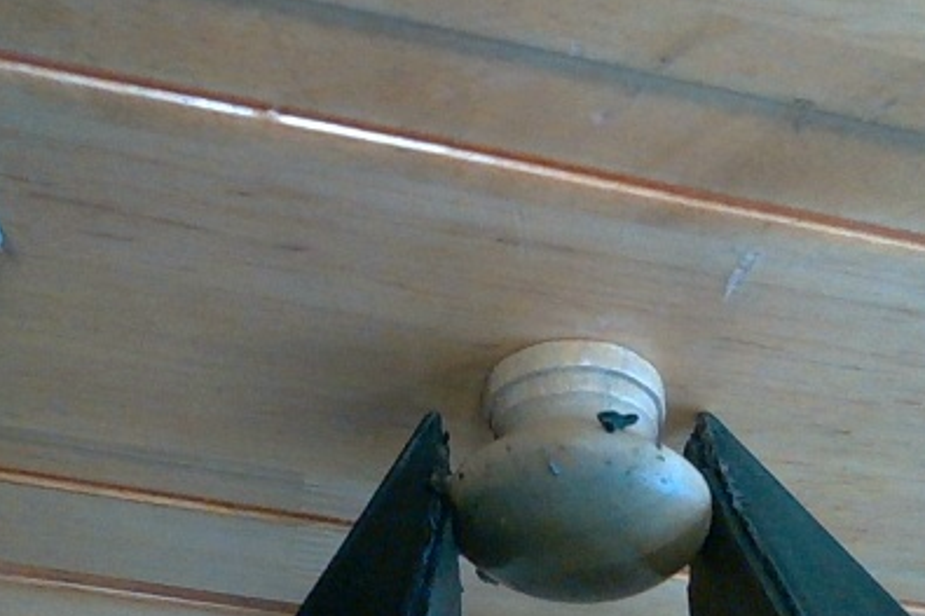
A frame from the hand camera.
how wide the round drawer knob at (579,511) is? (in centimetres)
1.9
How far is the round drawer knob at (579,511) from where the picture was taken? (in centimetres)
7.9
